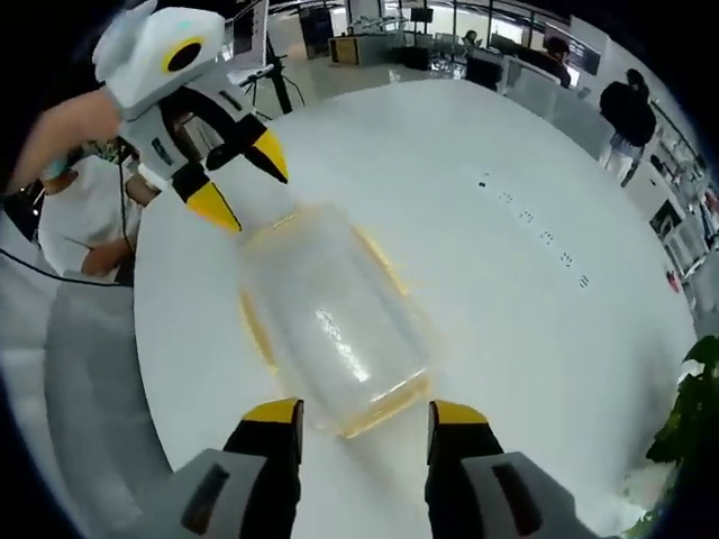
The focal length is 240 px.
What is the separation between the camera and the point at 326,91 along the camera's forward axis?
241.2cm

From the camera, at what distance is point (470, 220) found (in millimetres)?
269

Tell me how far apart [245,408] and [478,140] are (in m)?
0.55

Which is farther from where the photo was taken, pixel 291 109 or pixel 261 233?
pixel 291 109

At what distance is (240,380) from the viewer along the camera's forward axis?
0.21 m

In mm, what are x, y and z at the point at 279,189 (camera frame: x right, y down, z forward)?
(-127, -149, 324)

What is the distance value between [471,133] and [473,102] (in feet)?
0.77

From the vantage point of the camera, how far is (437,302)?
0.751 ft

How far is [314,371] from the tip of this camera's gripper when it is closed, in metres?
0.10

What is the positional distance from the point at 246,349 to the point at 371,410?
14.2 centimetres

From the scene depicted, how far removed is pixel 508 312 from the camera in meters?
0.22

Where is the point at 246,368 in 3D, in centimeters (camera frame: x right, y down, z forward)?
(-12.1, 8.6, 21.5)

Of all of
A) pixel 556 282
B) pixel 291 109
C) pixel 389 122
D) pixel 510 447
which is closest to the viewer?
pixel 510 447

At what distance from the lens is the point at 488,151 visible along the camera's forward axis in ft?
1.11

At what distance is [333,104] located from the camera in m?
0.46

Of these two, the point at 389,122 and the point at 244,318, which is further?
the point at 389,122

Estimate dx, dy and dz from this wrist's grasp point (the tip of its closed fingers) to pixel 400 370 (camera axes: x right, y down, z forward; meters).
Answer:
(0.023, 0.021, 0.077)

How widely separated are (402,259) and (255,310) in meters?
0.17

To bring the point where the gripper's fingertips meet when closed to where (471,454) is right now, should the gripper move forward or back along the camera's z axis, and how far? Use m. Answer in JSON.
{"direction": "back", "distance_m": 0.070}

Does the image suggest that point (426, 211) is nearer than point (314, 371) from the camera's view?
No

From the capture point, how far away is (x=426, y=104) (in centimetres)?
43.5

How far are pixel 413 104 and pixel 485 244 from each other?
1.405 ft

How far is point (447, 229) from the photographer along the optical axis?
265 mm

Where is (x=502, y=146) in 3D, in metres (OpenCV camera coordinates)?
(0.277, -0.278, 0.346)

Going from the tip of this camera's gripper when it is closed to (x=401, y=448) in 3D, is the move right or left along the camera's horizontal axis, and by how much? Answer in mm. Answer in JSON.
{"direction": "right", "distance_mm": 24}

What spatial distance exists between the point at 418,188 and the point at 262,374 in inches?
11.77

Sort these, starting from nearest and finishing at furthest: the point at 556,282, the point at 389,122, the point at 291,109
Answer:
the point at 556,282, the point at 389,122, the point at 291,109
